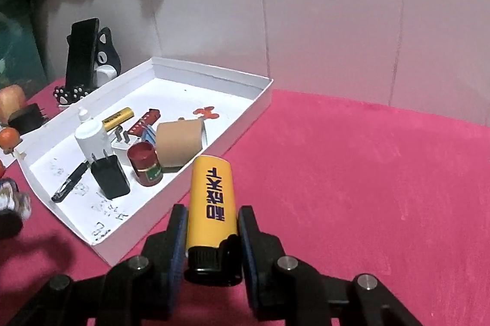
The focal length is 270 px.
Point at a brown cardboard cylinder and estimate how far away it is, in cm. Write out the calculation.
Pixel: (180, 140)
Edges: (155, 145), (205, 141)
Apparent size = √((205 − 155)² + (145 − 141)²) = 50 px
Real size ≈ 5.1 cm
Depth = focal length × real size ÷ apparent size = 270 × 5.1 ÷ 50 = 27.5 cm
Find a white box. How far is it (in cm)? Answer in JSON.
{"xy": [177, 88], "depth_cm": 44.8}
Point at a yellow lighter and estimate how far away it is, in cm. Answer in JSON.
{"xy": [213, 247], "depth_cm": 10.5}
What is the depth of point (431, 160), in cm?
23.6
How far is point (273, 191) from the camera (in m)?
0.252
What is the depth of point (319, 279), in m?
0.068
